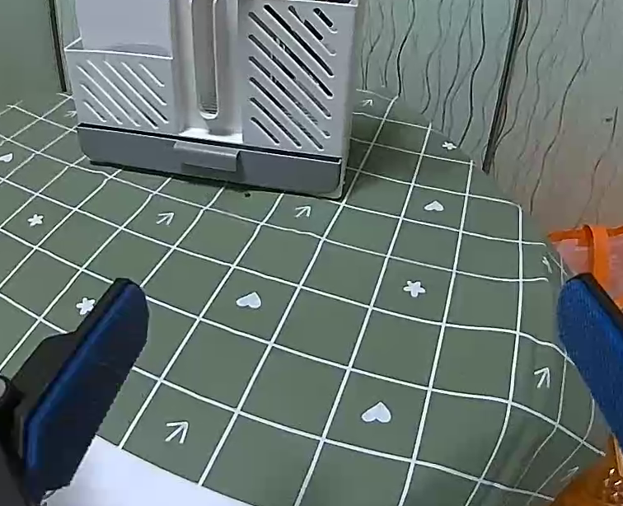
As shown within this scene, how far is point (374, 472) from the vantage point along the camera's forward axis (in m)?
0.25

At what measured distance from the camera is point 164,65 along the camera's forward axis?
1.158 ft

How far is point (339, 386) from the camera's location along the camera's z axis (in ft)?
0.94

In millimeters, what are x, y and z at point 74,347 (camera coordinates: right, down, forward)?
(-46, 20, 91)

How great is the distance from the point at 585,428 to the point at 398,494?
16.5 cm

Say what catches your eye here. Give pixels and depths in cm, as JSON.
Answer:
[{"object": "rack", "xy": [222, 81], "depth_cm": 36.0}]

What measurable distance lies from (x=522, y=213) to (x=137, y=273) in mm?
310

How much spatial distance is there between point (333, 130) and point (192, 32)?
12.9 cm

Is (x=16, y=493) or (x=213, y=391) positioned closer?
(x=16, y=493)

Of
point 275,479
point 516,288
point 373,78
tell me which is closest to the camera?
point 275,479

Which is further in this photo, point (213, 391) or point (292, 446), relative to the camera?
point (213, 391)

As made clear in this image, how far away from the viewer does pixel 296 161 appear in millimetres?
389

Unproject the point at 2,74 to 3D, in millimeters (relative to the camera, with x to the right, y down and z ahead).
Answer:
(-628, -318, 833)

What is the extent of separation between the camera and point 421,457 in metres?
0.25

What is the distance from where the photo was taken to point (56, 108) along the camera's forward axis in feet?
1.64

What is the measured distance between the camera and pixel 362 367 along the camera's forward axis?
0.30 metres

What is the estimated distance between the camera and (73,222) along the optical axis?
0.37 metres

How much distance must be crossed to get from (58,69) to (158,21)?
0.81m
